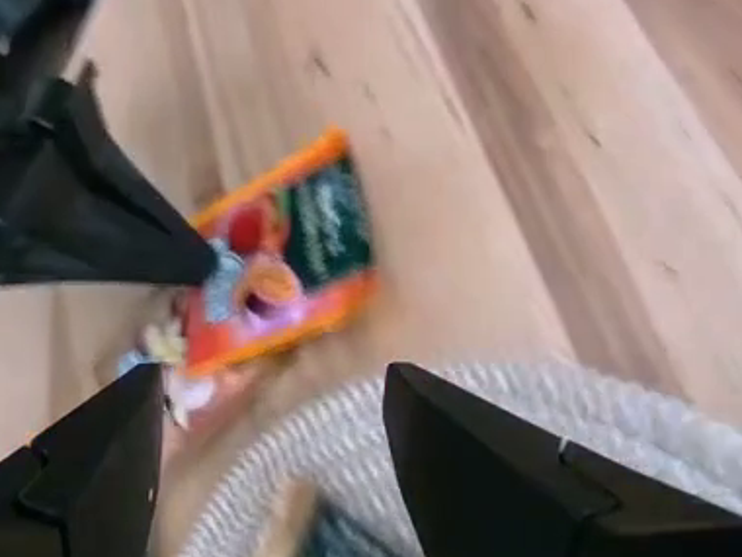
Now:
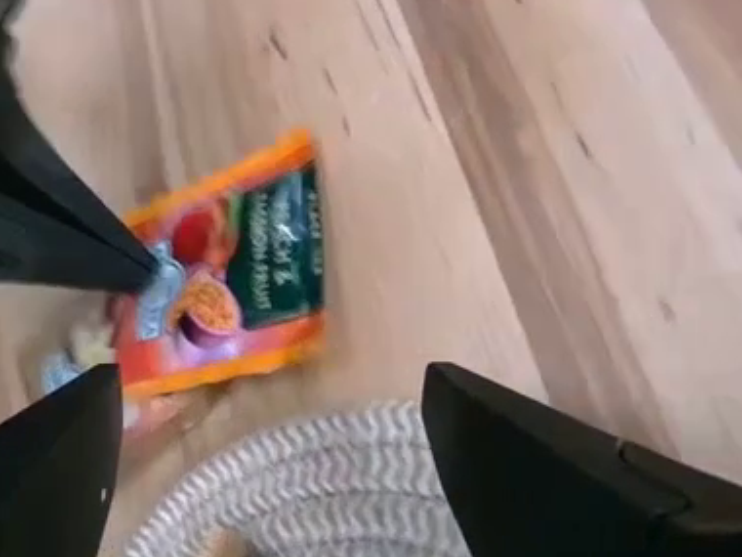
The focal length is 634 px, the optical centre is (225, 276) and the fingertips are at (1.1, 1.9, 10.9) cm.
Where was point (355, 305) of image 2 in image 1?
[400, 270]
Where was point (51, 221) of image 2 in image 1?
[134, 219]
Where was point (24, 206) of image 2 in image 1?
[113, 205]
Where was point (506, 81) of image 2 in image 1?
[524, 88]
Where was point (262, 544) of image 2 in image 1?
[330, 488]
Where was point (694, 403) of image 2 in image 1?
[700, 358]
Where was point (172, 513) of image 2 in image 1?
[247, 470]
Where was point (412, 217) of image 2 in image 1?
[446, 199]
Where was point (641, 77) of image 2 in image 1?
[639, 82]
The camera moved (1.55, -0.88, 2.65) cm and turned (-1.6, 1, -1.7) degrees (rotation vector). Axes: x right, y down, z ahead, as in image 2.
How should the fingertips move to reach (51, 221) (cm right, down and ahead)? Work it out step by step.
In image 1: (134, 219)
Lens distortion: small
Without the rotation = (134, 219) rotated by (1.6, -1, 1.7) degrees = (124, 198)
Shift in x = 124 - 51 = 73 px
Pixels from centre = 124 - 225 = -101 px
Depth = (focal length × move right - pixels from centre × move ahead) / shift = (634 × 1.55 - (-101) × 2.65) / 73 = (982.7 - (-267.65)) / 73 = 1250.35 / 73 = 17.1 cm
Right of the camera = (x - centre x) × depth / focal length = (51 - 225) × 17.1 / 634 = -4.7 cm
Down from the camera = (y - centre y) × depth / focal length = (221 - 276) × 17.1 / 634 = -1.5 cm
From the fingertips = (right, down, depth) - fingertips = (-4.7, -1.5, 17.1) - (1.1, 1.9, 10.9) = (-5.8, -3.4, 6.2) cm
Would closing now pinch that exact spot? no
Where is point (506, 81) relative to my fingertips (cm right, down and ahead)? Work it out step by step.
In image 1: (524, 88)
Lens distortion: small, but the parallax is too slight for a reliable depth
Depth ≈ 14.0 cm
Right of the camera = (x - centre x) × depth / focal length = (506 - 225) × 14.0 / 634 = 6.2 cm
Down from the camera = (y - centre y) × depth / focal length = (81 - 276) × 14.0 / 634 = -4.3 cm
From the fingertips = (right, down, depth) - fingertips = (6.2, -4.3, 14.0) - (1.1, 1.9, 10.9) = (5.1, -6.2, 3.1) cm
Would closing now pinch that exact spot? no
